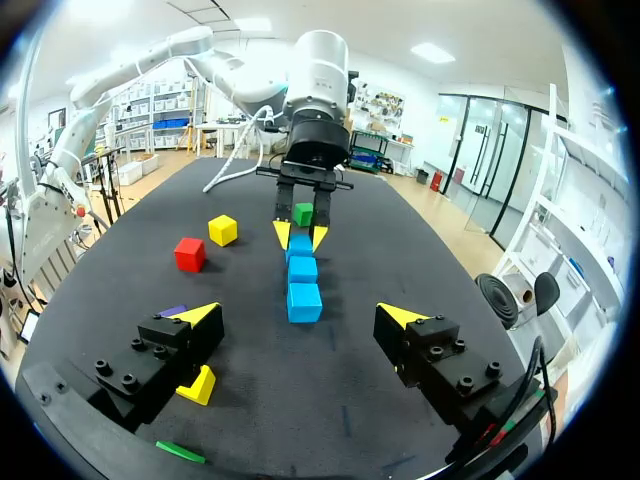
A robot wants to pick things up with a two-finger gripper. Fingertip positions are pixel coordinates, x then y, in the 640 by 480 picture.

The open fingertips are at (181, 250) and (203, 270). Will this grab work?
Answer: Yes

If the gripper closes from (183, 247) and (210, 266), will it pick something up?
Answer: Yes

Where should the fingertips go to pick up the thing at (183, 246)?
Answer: [[183, 277], [205, 246]]

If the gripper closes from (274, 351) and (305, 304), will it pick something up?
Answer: No

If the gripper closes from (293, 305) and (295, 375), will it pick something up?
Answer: No

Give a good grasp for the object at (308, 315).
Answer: [[278, 307], [325, 307]]

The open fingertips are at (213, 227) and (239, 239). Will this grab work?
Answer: Yes

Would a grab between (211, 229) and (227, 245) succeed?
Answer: Yes

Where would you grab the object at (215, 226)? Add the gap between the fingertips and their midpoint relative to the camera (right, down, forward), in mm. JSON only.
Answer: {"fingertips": [[203, 231], [244, 236]], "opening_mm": 66, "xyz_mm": [-122, 2, 298]}

